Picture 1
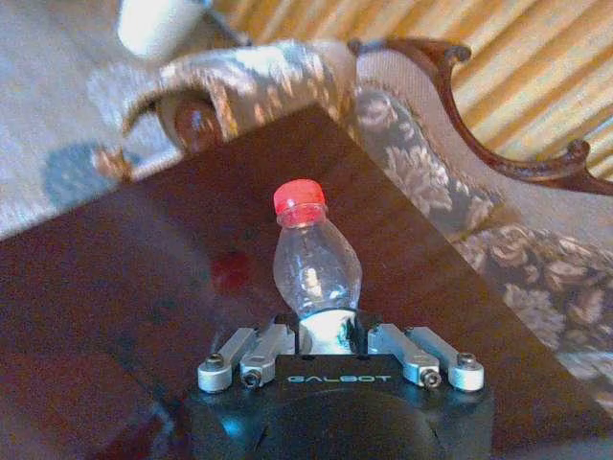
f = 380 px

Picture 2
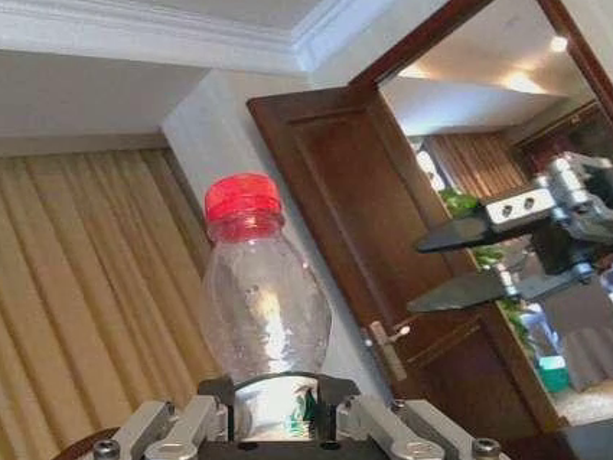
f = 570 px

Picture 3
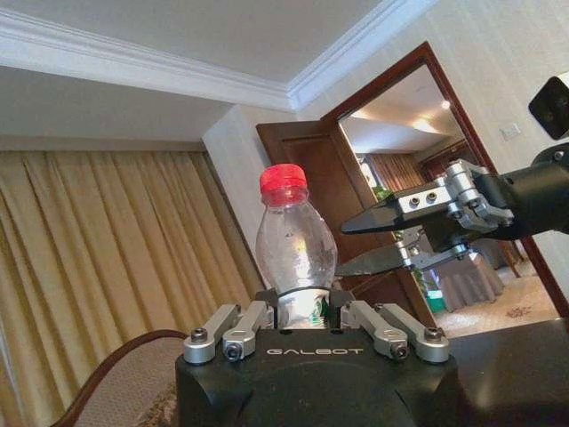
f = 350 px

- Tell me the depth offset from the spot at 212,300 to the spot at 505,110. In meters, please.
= -0.47
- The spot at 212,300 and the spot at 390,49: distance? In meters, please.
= 2.17
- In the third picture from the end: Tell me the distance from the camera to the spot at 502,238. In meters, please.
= 1.35
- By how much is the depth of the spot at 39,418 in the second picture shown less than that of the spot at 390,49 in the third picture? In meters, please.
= 0.39
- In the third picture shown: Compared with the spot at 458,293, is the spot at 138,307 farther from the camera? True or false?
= false
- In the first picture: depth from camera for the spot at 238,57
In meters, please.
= 0.89
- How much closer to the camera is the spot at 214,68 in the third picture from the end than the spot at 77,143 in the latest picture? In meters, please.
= 1.42
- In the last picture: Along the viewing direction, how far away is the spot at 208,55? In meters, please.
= 2.17
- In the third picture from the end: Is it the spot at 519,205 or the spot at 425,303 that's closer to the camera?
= spot at 425,303
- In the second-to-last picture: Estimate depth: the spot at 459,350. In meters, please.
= 2.36
